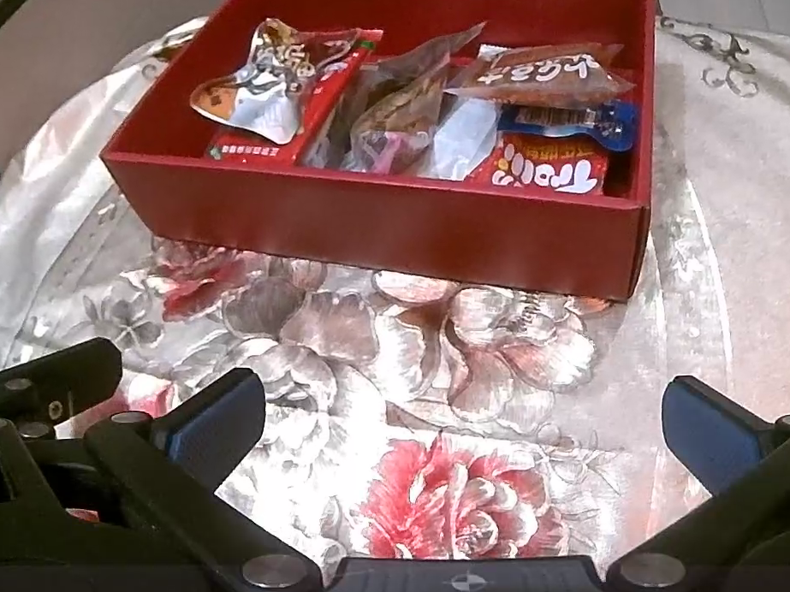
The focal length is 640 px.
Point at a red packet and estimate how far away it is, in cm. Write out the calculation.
Pixel: (571, 167)
Endpoints: (489, 155), (606, 167)
Apparent size = √((606 - 489)² + (167 - 155)²) = 118 px
Physical size ≈ 5.9 cm
Depth = focal length · physical size / apparent size = 640 · 5.9 / 118 = 32.0 cm
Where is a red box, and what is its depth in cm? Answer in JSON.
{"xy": [433, 228], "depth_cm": 28.1}
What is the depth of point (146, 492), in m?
0.067
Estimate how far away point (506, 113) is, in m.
0.320
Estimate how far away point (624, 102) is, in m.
0.317
